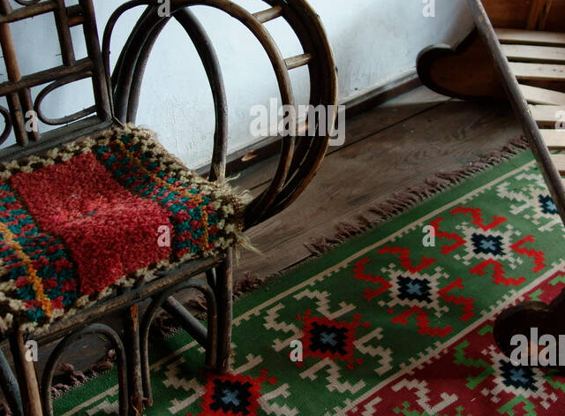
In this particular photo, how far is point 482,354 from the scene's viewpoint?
6.16 feet

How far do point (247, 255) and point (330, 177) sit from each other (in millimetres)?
414

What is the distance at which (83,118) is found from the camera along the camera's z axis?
5.81ft

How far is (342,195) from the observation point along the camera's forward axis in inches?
90.9

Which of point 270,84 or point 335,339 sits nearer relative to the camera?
point 335,339

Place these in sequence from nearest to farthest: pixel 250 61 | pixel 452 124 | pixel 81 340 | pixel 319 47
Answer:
pixel 319 47, pixel 81 340, pixel 250 61, pixel 452 124

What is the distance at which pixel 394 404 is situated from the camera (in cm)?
176

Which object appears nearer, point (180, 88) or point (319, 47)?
point (319, 47)

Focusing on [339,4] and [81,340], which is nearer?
[81,340]

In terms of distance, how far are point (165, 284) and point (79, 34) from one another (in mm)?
679

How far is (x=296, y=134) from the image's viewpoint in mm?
1449

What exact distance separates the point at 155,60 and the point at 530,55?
103 cm

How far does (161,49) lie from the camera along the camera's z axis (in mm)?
1993

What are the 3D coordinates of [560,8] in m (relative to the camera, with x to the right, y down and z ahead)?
(0.81, -0.59, 2.33)

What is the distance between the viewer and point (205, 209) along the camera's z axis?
1480 mm

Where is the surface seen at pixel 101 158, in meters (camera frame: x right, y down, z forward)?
(-0.36, -0.10, 1.63)

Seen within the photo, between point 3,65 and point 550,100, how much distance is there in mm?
1350

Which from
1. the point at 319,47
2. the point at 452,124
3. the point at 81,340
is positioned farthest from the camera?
the point at 452,124

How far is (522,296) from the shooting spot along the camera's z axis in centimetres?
202

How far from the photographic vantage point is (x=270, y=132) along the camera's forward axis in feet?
7.93

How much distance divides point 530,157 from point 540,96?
1.33 feet

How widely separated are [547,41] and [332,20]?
2.06 feet

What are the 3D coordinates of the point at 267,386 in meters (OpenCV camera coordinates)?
(-0.03, 0.39, 1.78)
